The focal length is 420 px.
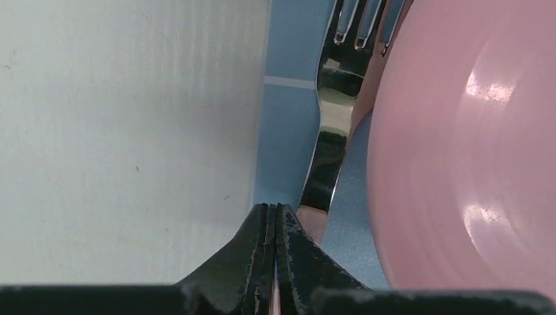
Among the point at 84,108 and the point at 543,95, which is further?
the point at 84,108

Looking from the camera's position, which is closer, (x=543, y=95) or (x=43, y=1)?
(x=543, y=95)

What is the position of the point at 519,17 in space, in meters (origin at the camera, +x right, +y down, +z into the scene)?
(0.068, -0.039, 0.117)

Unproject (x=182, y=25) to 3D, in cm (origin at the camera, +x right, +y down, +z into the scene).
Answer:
(-3.3, -4.6, 14.6)

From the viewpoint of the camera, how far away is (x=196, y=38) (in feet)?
0.48

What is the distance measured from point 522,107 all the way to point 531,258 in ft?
0.18

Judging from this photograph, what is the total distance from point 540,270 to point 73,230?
0.18 metres

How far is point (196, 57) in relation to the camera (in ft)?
0.49

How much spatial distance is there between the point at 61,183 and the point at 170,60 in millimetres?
71

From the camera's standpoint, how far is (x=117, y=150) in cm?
16.3

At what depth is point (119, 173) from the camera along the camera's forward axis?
0.544 ft

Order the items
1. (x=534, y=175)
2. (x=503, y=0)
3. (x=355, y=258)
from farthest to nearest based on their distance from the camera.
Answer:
(x=355, y=258), (x=534, y=175), (x=503, y=0)

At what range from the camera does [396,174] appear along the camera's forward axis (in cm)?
12.7

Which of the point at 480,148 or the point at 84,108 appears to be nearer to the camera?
the point at 480,148

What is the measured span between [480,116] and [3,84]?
0.17 metres

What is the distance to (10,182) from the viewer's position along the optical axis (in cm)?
17.4

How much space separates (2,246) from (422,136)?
0.597ft

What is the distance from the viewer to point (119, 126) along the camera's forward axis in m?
0.16

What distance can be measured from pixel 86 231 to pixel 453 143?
0.486 ft

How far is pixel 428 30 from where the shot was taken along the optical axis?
114mm

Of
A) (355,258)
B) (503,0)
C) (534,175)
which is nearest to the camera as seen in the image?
(503,0)

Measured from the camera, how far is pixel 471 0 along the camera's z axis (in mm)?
113

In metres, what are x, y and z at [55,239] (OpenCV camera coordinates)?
(-0.096, 0.035, 0.179)
